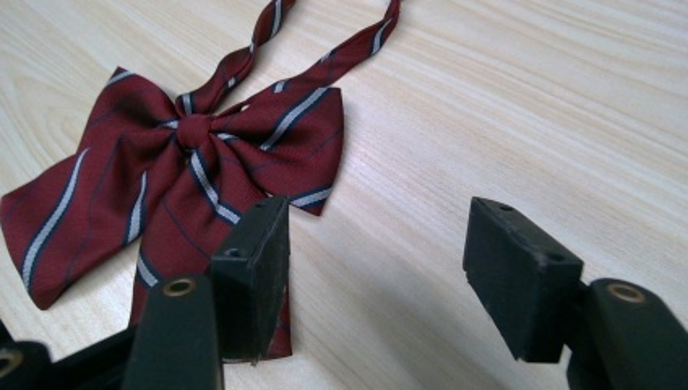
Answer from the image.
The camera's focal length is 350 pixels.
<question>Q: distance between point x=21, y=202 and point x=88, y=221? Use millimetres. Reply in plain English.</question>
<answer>About 37 millimetres, straight-line.</answer>
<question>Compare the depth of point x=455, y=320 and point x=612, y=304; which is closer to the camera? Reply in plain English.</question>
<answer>Point x=612, y=304 is closest.</answer>
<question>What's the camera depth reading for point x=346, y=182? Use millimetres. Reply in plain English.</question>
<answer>Point x=346, y=182 sits about 152 millimetres away.</answer>
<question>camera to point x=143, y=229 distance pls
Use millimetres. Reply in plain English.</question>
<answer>It's roughly 149 millimetres from the lens.</answer>
